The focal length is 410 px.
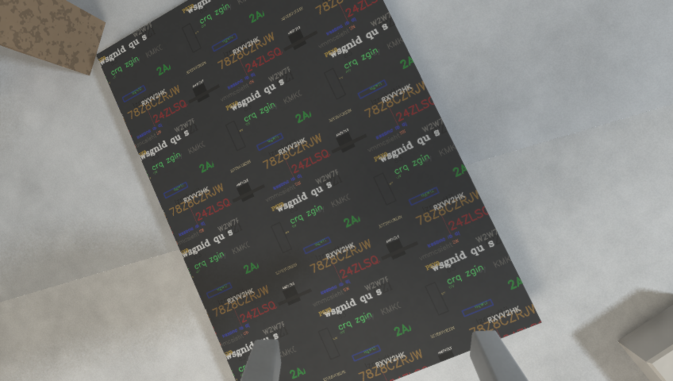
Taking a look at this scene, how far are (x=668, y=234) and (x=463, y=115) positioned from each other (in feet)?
0.41

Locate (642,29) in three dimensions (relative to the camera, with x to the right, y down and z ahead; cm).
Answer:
(16.2, -8.5, 21.9)

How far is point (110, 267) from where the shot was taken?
0.27 metres

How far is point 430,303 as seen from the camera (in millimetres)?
215

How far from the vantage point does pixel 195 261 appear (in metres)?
0.24

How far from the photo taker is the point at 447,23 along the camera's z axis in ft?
0.78

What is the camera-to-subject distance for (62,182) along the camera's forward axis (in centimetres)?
27.9

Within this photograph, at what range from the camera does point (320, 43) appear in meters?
0.23

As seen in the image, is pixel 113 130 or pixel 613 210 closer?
pixel 613 210

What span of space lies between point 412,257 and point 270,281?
0.259 feet

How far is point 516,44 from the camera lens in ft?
0.76

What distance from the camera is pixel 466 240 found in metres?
0.21

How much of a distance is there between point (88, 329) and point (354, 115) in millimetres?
227

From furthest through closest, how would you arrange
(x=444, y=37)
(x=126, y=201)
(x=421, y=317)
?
(x=126, y=201) > (x=444, y=37) > (x=421, y=317)

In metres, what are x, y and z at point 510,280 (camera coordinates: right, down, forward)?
(0.088, 0.045, 0.209)

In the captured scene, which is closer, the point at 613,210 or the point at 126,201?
the point at 613,210
